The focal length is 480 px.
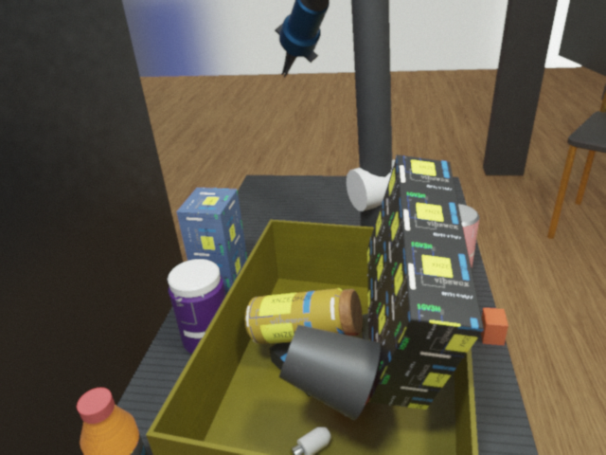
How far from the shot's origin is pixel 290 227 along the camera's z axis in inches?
30.49

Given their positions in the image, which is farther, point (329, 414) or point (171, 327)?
point (171, 327)

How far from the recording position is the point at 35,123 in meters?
0.79

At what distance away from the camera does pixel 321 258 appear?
792mm

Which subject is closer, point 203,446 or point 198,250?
point 203,446

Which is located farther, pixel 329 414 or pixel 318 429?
pixel 329 414

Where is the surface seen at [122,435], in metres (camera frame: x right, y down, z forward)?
(-0.172, 0.199, 0.458)

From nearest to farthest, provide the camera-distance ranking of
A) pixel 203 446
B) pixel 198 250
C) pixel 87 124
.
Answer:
1. pixel 203 446
2. pixel 198 250
3. pixel 87 124

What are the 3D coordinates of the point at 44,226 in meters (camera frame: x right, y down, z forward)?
(-0.443, -0.002, 0.820)

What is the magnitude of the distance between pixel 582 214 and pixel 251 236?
192.0 centimetres

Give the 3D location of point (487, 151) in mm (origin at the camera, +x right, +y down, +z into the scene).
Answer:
(1009, -418, 2628)

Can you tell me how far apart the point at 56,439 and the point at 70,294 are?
0.26m

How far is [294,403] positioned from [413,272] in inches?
11.28

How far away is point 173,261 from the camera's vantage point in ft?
4.42

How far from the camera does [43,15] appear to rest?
80.4cm

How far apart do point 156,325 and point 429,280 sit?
0.99 m

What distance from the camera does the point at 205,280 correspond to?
64.5cm

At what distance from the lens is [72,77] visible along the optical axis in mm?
884

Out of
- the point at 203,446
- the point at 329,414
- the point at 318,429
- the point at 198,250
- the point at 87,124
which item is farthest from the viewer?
the point at 87,124

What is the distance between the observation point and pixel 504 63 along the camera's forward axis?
92.02 inches

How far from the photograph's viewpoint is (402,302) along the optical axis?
42.2cm

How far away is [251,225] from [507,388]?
57.6cm

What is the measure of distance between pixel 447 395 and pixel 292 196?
0.60m
